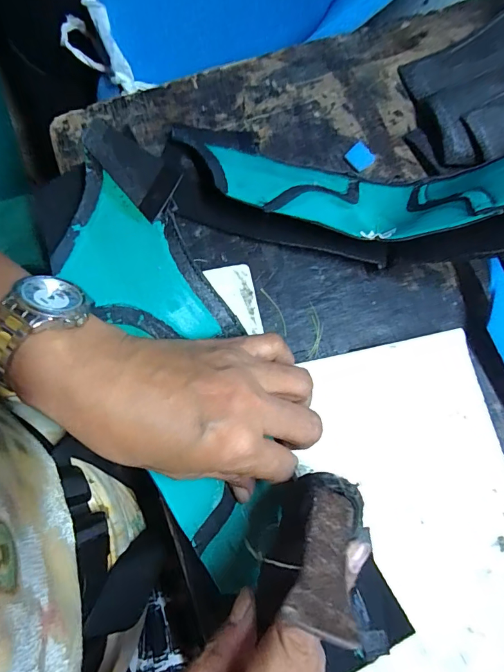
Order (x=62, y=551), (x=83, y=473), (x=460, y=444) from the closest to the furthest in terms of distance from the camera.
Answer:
1. (x=62, y=551)
2. (x=460, y=444)
3. (x=83, y=473)

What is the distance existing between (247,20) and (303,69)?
11.8 cm

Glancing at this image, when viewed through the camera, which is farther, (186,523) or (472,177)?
(472,177)

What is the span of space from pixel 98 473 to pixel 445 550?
0.241m

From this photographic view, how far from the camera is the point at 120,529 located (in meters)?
0.296

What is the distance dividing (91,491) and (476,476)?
26.1cm

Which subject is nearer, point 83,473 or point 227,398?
point 227,398

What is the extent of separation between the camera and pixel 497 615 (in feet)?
0.777

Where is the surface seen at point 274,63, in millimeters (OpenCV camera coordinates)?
(20, -241, 354)

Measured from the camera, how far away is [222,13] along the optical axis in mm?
406

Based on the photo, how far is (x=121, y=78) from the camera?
447 millimetres

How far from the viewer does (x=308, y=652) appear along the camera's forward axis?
0.514 feet

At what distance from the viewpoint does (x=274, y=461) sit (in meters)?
0.191

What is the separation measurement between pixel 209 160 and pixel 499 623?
355 millimetres

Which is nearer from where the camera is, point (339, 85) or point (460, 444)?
point (460, 444)

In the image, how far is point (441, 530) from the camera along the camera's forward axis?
0.248 m

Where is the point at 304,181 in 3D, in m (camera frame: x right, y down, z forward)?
(0.040, -0.117, 0.304)

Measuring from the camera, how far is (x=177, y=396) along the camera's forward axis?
0.180m

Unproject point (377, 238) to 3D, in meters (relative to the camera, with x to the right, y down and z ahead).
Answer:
(0.086, -0.067, 0.274)

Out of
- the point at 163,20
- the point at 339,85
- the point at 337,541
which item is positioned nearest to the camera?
the point at 337,541

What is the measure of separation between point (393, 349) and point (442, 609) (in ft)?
0.519

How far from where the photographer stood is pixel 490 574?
0.796 ft

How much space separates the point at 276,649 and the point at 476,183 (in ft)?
0.927
